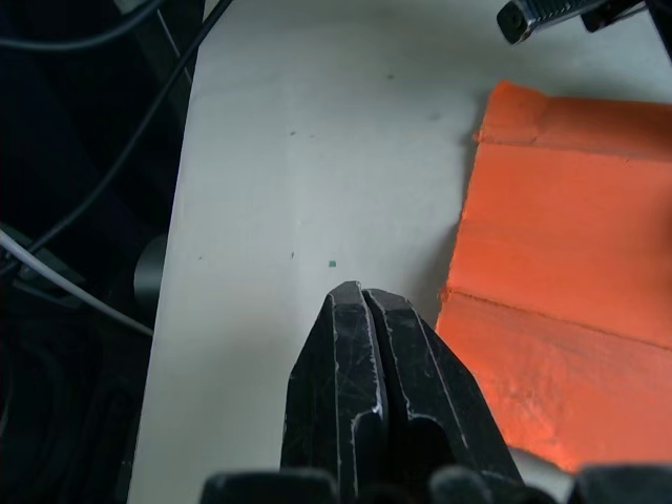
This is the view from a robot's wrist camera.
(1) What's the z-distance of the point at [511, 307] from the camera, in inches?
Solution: about 5.4 in
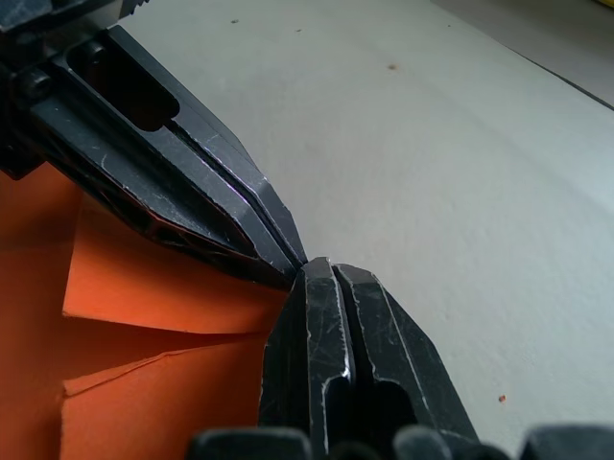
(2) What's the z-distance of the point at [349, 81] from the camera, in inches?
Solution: about 6.0 in
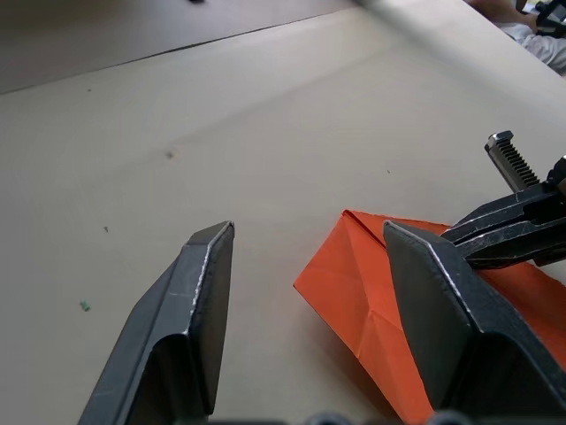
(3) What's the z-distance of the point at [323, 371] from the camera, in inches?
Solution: about 5.1 in
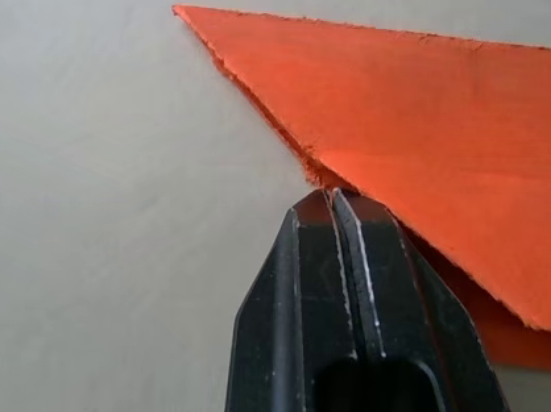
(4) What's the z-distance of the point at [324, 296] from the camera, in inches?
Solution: about 2.5 in
